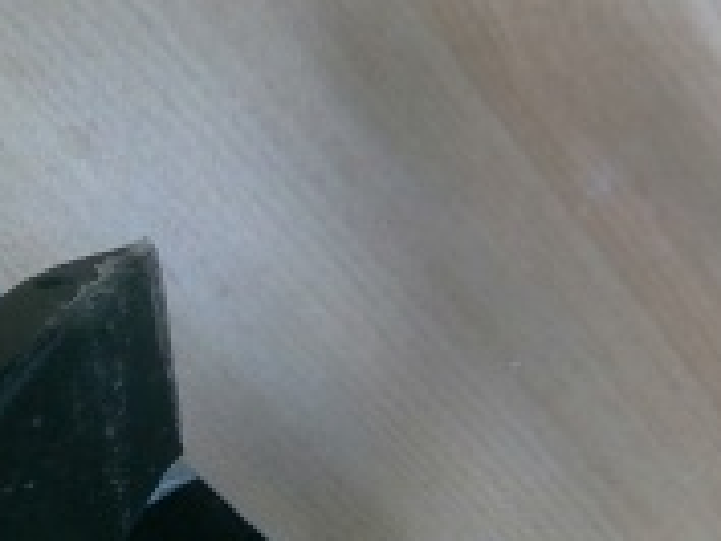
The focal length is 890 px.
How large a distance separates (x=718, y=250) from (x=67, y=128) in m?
0.10

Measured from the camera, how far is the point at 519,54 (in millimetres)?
126

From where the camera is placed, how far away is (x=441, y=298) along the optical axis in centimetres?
14.3

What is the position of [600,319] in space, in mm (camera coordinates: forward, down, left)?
(140, 8, -39)

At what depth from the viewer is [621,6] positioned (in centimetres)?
12.0

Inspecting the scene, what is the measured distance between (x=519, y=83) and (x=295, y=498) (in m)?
0.08

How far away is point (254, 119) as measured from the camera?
0.14 meters

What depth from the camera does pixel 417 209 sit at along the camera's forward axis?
0.14 meters

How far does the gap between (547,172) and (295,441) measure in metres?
0.06

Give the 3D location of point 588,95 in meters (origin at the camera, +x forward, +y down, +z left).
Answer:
(0.126, -0.026, -0.034)

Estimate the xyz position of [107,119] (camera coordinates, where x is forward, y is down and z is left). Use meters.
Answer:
(0.140, -0.022, 0.036)

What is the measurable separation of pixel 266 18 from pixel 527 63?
0.04 m

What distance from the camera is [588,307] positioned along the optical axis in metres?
0.14

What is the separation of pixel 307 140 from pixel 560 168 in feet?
0.12

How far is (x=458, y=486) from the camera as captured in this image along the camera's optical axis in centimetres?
15.7

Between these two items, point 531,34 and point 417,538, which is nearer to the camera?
point 531,34

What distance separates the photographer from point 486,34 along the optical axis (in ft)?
0.41

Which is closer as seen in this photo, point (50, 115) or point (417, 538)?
point (50, 115)

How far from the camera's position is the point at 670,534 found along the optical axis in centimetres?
15.6

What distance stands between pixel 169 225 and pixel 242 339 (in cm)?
2.2
